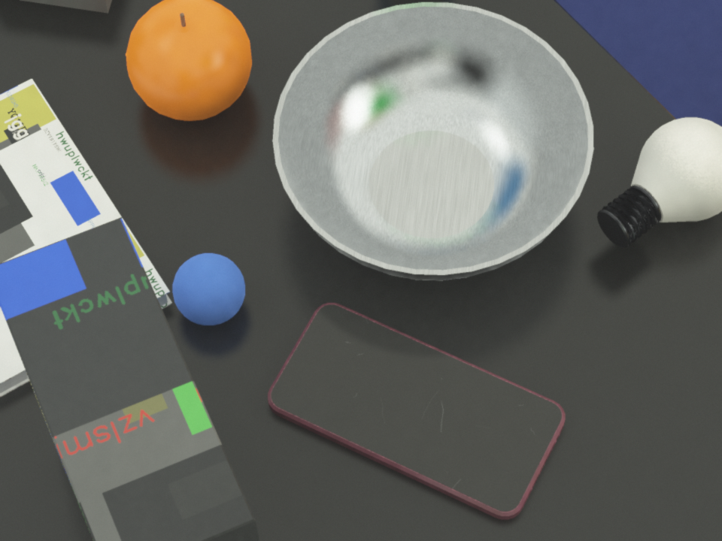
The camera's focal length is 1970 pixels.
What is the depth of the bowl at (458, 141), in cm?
107.7
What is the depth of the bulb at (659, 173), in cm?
108.7
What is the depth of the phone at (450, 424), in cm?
107.1
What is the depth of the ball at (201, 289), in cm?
106.7
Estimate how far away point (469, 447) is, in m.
1.044
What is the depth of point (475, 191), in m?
1.123
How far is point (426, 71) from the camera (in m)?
1.141
